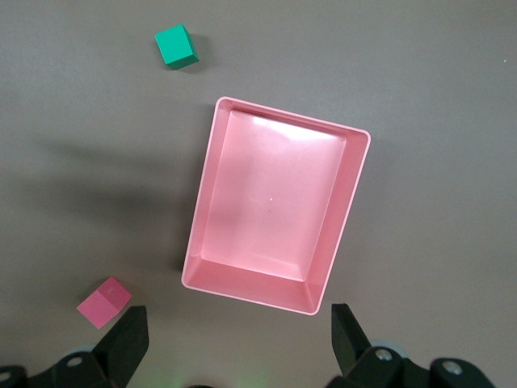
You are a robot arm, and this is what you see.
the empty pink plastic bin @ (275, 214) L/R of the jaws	right
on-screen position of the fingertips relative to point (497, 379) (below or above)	above
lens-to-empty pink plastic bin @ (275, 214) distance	60.2cm
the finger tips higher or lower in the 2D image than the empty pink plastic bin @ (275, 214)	lower
